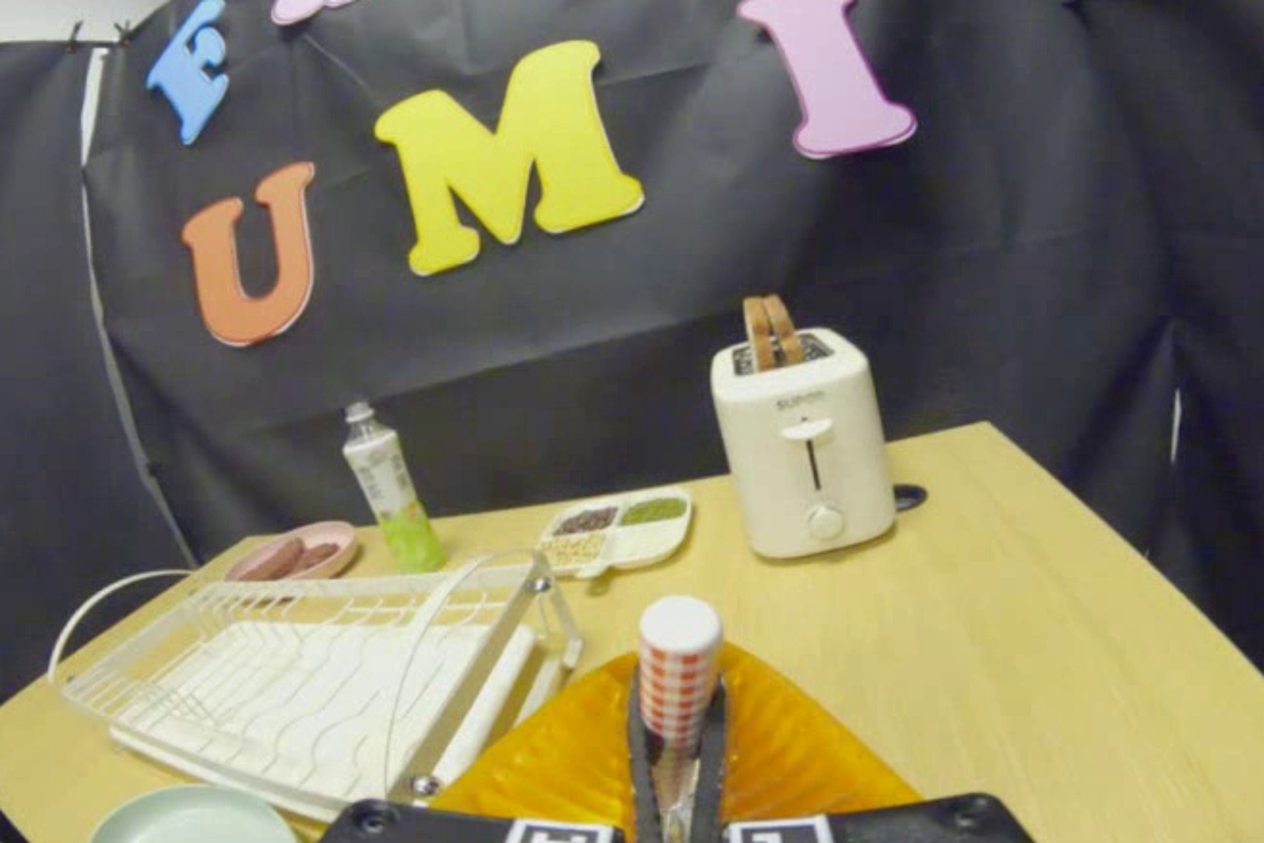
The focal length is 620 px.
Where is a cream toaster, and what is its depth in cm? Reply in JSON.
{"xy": [803, 424], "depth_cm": 46.2}
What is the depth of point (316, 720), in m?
0.329
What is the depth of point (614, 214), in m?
0.777
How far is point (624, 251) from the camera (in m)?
0.785
